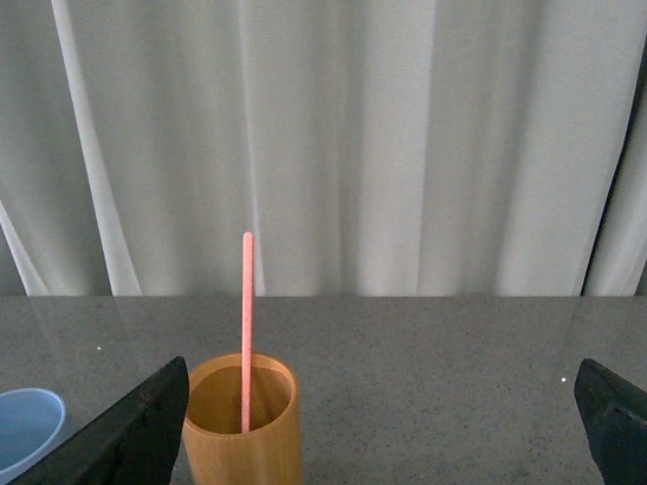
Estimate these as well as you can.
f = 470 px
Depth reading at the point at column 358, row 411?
46.7 cm
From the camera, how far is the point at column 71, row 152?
60.4 cm
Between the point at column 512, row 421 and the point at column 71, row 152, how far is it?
60.2 cm
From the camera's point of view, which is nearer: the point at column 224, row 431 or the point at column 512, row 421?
the point at column 224, row 431
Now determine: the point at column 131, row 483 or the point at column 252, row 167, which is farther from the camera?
the point at column 252, row 167
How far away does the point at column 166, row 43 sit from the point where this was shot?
53.6 cm
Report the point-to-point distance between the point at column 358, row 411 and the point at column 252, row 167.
30.2 cm
